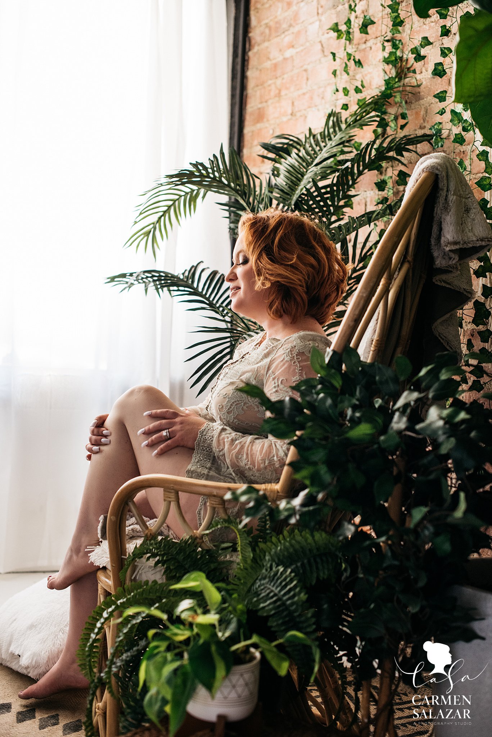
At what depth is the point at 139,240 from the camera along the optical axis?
2.51m

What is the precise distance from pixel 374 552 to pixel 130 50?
106 inches

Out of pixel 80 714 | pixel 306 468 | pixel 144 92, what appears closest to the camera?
pixel 306 468

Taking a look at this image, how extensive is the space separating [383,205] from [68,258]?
140 cm

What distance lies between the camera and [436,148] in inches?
79.0

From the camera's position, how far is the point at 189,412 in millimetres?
1568

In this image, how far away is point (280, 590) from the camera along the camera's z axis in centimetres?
85

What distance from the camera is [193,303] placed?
2.76 m

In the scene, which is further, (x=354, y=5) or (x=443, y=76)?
(x=354, y=5)

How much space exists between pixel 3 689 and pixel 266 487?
1.13 m

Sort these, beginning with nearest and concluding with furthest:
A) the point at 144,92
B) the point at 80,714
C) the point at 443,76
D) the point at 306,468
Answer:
the point at 306,468, the point at 80,714, the point at 443,76, the point at 144,92

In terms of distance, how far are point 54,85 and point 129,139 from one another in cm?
38

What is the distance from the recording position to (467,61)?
1161 millimetres

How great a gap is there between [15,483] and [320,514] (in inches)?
82.4

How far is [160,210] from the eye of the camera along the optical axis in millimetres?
3051

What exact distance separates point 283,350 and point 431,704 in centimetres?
77

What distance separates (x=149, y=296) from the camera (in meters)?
2.83

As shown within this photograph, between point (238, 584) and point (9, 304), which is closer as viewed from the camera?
point (238, 584)

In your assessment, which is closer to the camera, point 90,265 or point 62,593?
point 62,593

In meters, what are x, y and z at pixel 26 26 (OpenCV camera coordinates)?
(-0.94, -1.47, 2.55)

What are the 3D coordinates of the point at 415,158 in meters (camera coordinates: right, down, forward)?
(0.61, -0.76, 2.15)

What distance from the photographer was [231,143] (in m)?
3.26

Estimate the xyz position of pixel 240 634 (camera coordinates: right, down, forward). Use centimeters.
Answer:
(-1, 37, 83)
